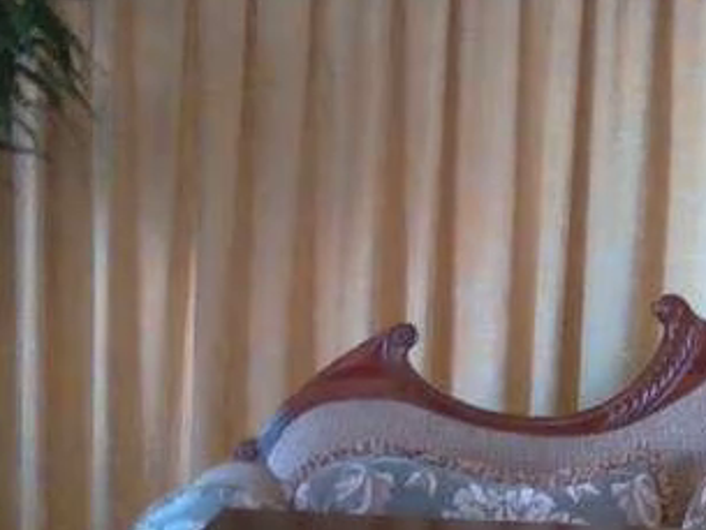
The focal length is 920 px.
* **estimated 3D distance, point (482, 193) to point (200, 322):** 33.0 inches.
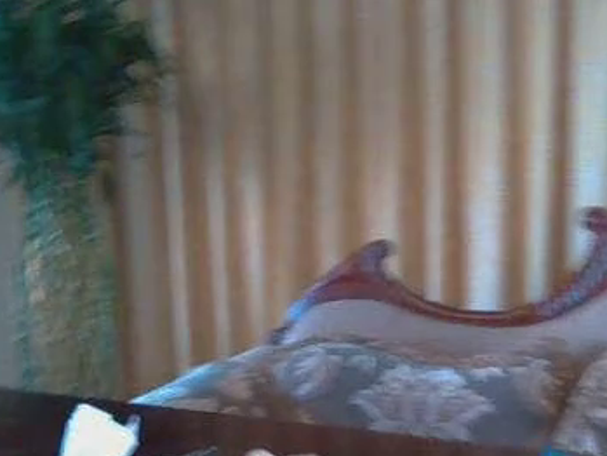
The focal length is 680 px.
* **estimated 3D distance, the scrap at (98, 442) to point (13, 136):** 71.4 inches.
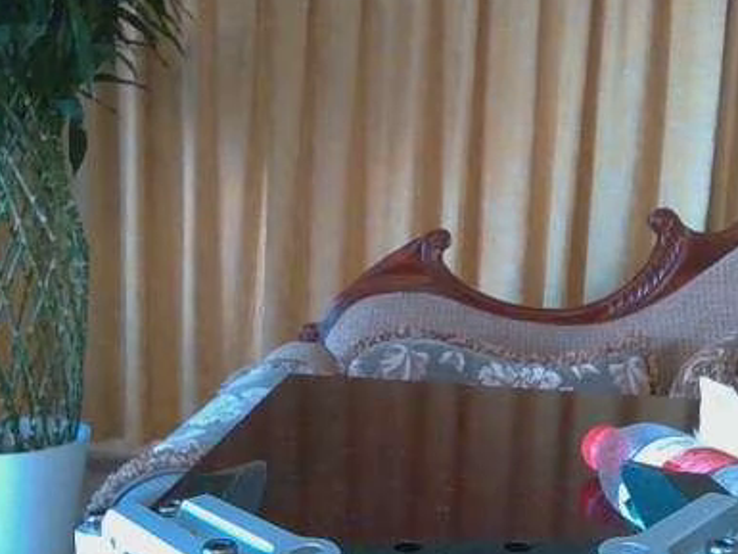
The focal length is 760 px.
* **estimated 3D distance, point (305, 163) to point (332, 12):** 18.9 inches.
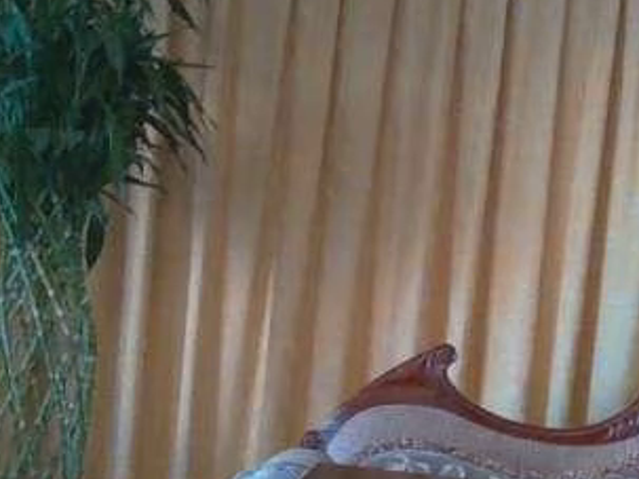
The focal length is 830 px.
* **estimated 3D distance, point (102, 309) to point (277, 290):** 22.9 inches.
